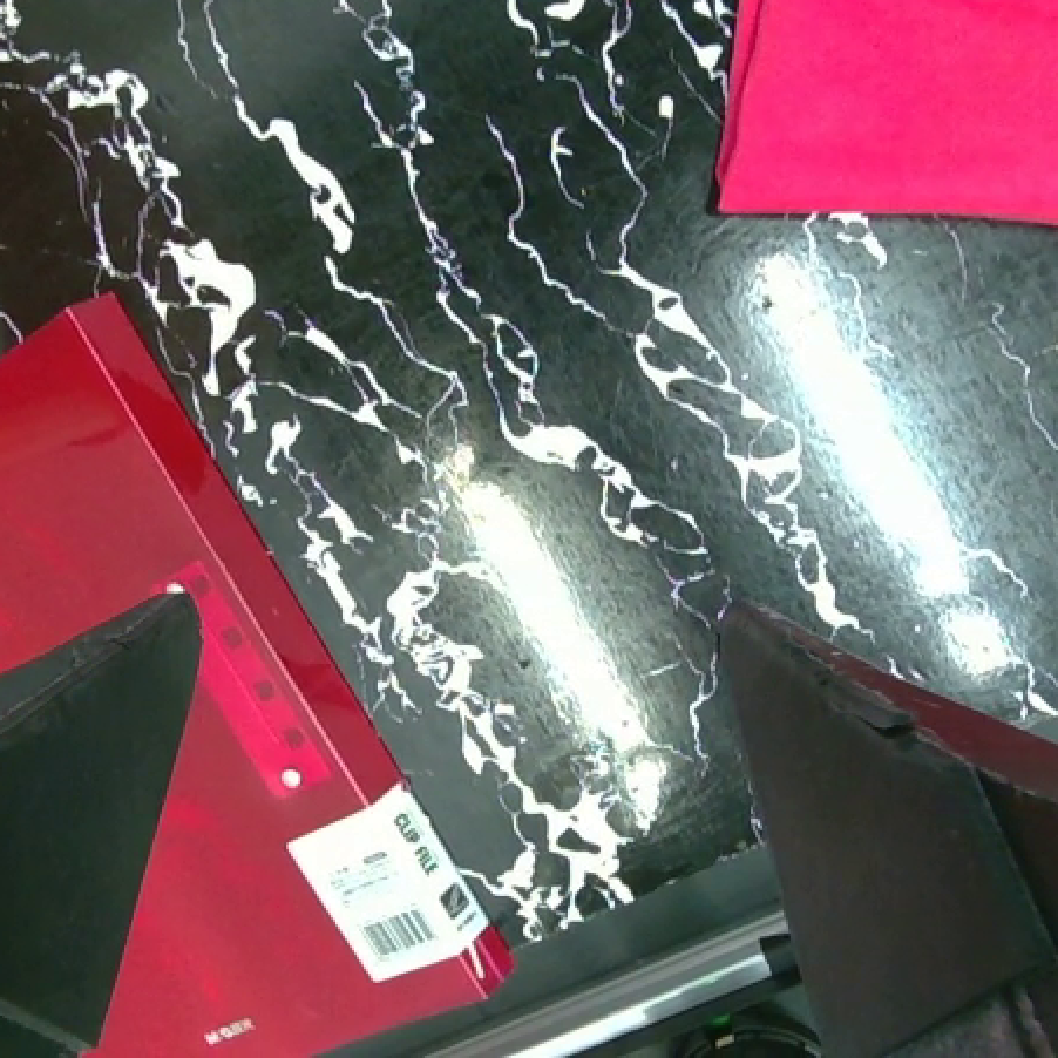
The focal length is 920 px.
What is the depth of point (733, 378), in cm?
32.4
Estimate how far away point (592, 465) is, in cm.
33.6
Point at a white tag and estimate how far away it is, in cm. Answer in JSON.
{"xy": [381, 871], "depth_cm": 36.2}
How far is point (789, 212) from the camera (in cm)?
30.7
